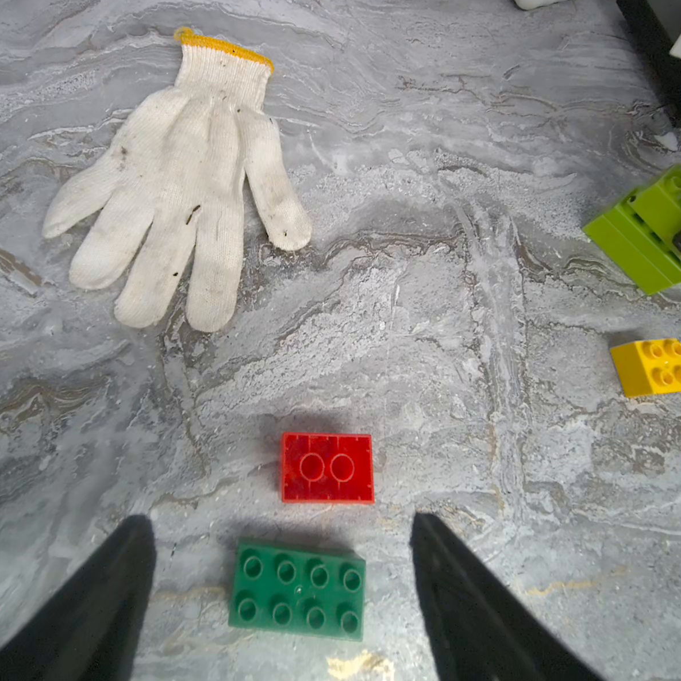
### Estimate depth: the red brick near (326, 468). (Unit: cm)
Approx. 20.1 cm

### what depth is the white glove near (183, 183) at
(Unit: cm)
Approx. 25.4 cm

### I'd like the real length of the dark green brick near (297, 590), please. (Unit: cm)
Approx. 6.4 cm

